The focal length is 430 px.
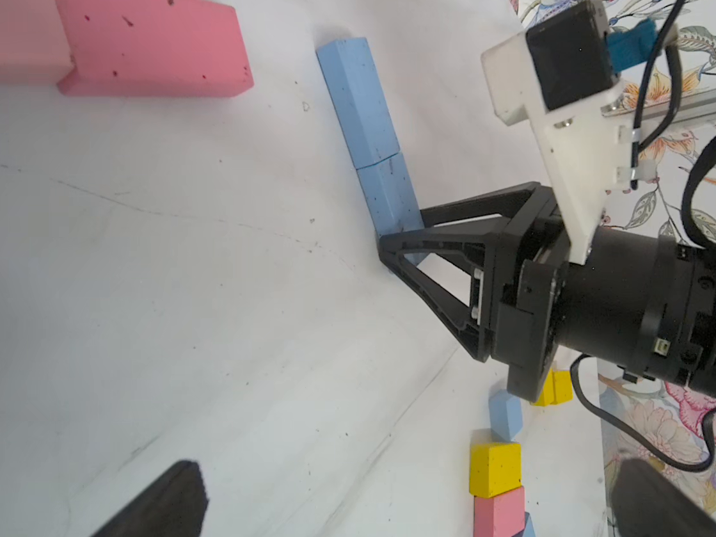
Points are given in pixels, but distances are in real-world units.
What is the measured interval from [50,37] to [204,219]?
0.216 ft

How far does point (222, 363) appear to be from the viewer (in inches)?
6.67

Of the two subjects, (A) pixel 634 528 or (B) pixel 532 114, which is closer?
(A) pixel 634 528

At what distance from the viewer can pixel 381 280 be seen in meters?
0.244

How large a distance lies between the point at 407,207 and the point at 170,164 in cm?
12.6

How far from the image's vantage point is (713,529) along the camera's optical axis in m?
0.068

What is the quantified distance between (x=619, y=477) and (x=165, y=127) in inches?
6.64

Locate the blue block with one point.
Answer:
(393, 192)

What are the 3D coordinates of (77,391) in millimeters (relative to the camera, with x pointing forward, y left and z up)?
(136, 78, -32)

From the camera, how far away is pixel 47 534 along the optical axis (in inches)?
5.10

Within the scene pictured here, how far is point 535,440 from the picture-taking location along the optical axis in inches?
15.95

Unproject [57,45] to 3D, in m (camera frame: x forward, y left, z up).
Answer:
(0.123, 0.079, 0.056)

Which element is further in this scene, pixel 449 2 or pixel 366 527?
pixel 449 2

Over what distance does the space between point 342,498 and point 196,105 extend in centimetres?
17.1

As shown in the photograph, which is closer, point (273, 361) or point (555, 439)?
point (273, 361)

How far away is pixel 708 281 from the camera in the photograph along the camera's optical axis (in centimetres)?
14.8

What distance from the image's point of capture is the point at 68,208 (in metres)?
0.137

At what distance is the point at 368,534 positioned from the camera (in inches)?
8.70
